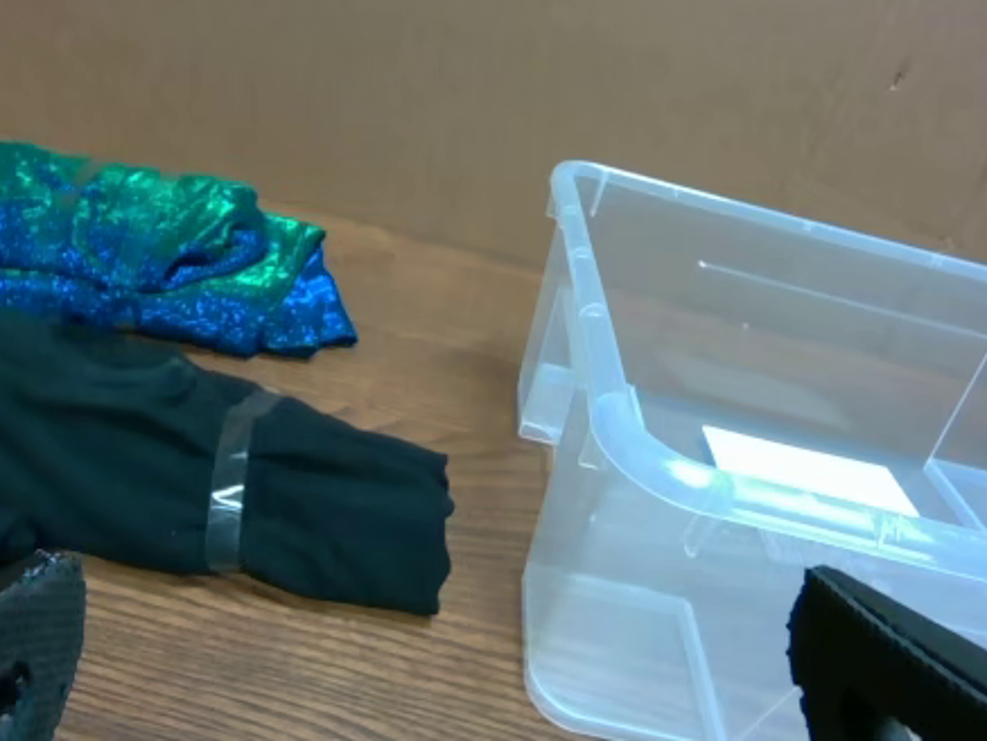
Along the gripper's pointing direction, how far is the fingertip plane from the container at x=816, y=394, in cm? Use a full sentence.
The axial distance from the jaws to the container at x=816, y=394 is 32.9 cm.
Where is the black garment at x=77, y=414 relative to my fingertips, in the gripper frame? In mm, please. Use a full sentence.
The TCP reaches the black garment at x=77, y=414 after a tool-frame translation of 142 mm left, 82 mm down and 174 mm forward.
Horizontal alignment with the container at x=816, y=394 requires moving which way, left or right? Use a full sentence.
To bring the tool in line with the container at x=816, y=394, nudge it right.
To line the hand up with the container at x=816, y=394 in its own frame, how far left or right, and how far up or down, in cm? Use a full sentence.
The in-plane displacement from the gripper axis to the container at x=816, y=394 amounts to 24.0 cm right and 16.4 cm down.
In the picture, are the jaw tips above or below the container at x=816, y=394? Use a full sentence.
In the picture, the jaw tips are below the container at x=816, y=394.
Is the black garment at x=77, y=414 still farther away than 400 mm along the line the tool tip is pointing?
No.
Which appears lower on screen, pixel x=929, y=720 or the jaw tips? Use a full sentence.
Pixel x=929, y=720 is lower in the image.
